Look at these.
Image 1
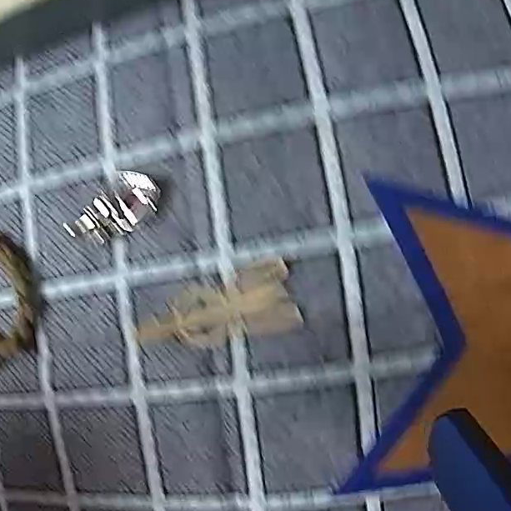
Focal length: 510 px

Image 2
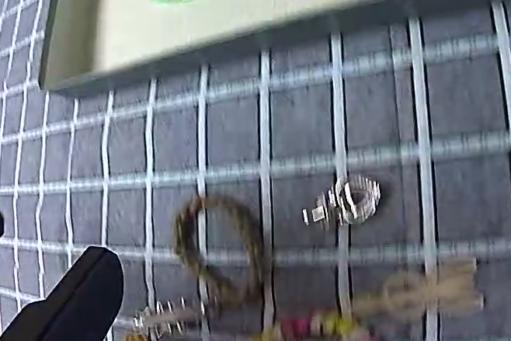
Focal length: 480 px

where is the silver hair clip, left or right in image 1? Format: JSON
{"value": "left"}

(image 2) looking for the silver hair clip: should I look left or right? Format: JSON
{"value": "right"}

